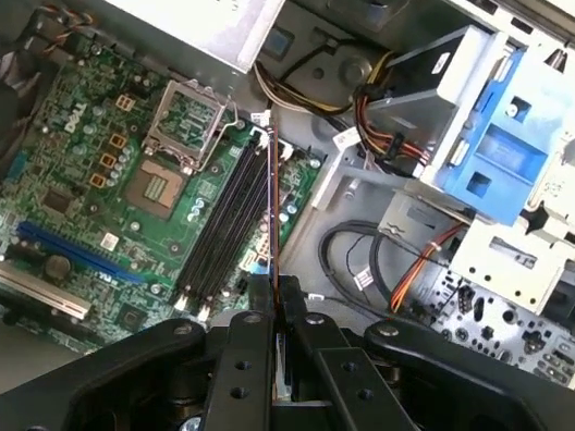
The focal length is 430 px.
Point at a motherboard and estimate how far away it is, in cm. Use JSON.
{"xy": [125, 224], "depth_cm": 36.2}
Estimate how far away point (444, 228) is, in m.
0.335
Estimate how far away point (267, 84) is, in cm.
35.1
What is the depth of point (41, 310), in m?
0.355
